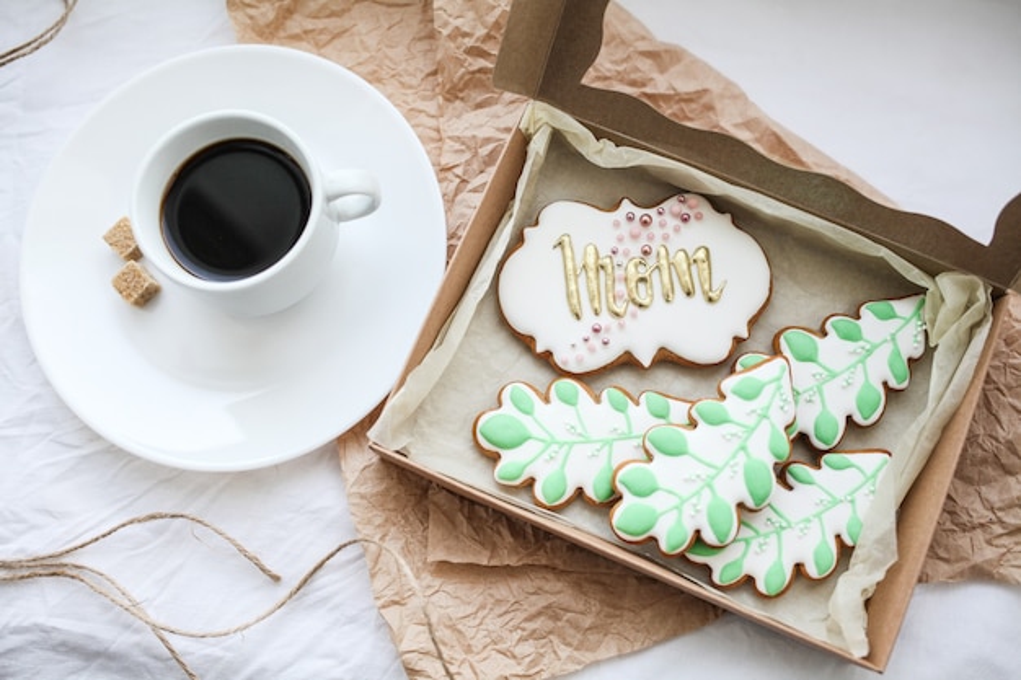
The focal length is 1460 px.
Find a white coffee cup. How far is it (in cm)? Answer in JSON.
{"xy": [282, 266], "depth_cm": 51.4}
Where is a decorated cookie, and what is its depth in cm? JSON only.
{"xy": [635, 282], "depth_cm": 55.6}
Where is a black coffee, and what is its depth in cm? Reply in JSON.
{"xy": [235, 209], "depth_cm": 53.7}
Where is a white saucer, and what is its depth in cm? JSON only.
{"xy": [204, 349], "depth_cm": 55.7}
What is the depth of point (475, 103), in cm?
59.4
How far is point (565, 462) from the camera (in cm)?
53.9
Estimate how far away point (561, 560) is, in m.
0.560
